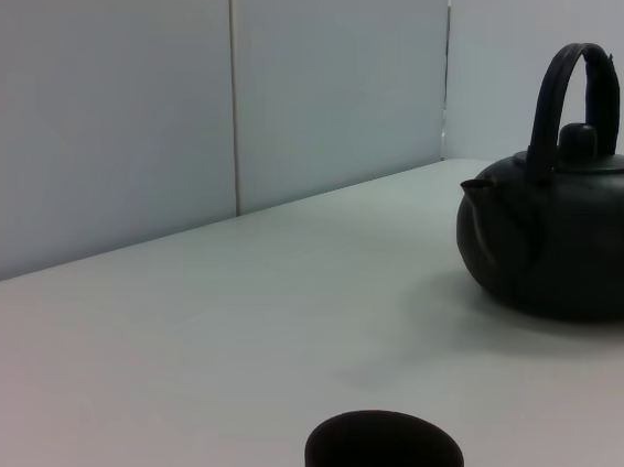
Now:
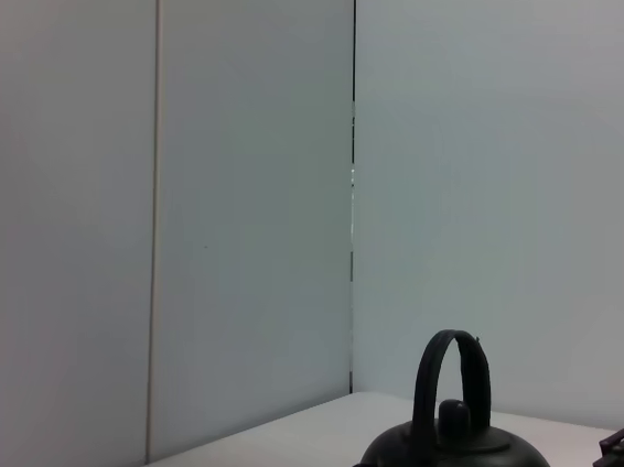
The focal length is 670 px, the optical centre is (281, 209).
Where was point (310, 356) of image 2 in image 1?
[400, 120]
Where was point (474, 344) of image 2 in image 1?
[606, 62]
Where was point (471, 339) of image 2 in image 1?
[603, 56]
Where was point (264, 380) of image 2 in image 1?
[352, 143]
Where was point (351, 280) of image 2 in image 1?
[445, 40]
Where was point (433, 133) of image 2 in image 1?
out of view
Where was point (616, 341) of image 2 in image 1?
out of view
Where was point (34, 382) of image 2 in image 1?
[120, 130]
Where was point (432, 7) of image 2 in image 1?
out of view
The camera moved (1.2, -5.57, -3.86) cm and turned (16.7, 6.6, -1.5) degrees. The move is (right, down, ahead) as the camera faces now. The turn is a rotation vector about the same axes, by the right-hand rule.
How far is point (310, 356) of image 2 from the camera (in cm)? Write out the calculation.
Match in image 1: (400, 120)
Lens distortion: small
With the camera's turn undone = (400, 120) rotated by (-16.7, -6.6, 1.5) degrees = (321, 319)
Disparity in y = 319 − 356 = -37 px
Pixels from centre = 319 − 209 = 110 px
Depth = (focal length × move down − pixels from centre × move ahead) / disparity = (670 × (-5.57) − 110 × (-3.86)) / (-37) = (-3731.9 − (-424.6)) / (-37) = -3307.3 / (-37) = 89.4 cm
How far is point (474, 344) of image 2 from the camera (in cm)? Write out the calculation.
Match in image 1: (606, 62)
Lens distortion: small
With the camera's turn undone = (606, 62) rotated by (-16.7, -6.6, 1.5) degrees = (511, 269)
Disparity in y = 269 − 344 = -75 px
Pixels from centre = 269 − 209 = 60 px
Depth = (focal length × move down − pixels from centre × move ahead) / disparity = (670 × (-5.57) − 60 × (-3.86)) / (-75) = (-3731.9 − (-231.6)) / (-75) = -3500.3 / (-75) = 46.7 cm
